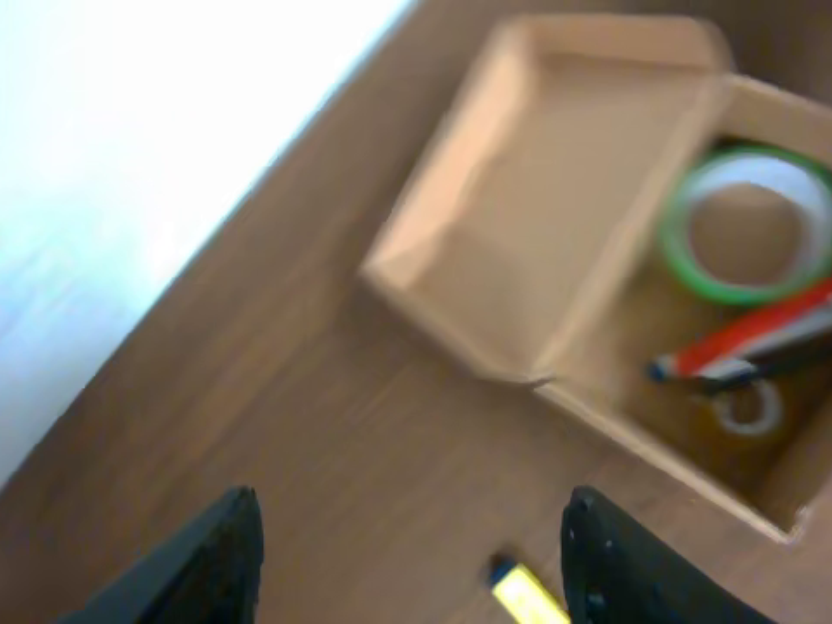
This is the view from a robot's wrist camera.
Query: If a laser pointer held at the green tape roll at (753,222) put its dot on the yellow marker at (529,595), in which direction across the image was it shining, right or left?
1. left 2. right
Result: 1.
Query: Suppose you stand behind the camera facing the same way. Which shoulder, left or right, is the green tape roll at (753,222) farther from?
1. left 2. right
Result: 1.
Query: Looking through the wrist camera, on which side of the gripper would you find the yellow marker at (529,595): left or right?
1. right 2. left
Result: 1.
